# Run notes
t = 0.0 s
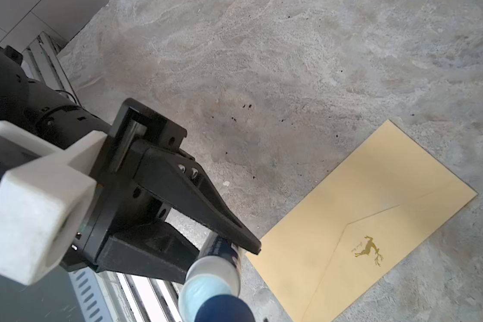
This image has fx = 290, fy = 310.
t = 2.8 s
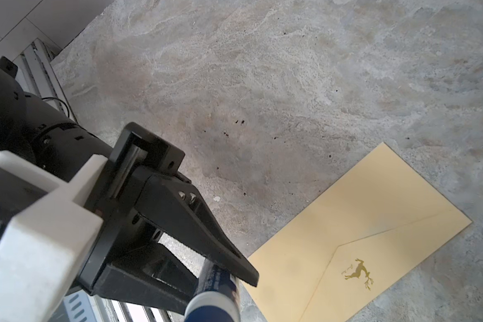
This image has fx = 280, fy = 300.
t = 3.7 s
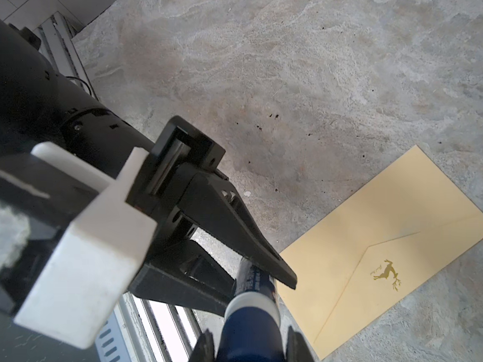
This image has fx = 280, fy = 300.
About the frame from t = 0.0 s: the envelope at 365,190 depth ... 323 mm
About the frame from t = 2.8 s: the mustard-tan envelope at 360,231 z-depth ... 303 mm
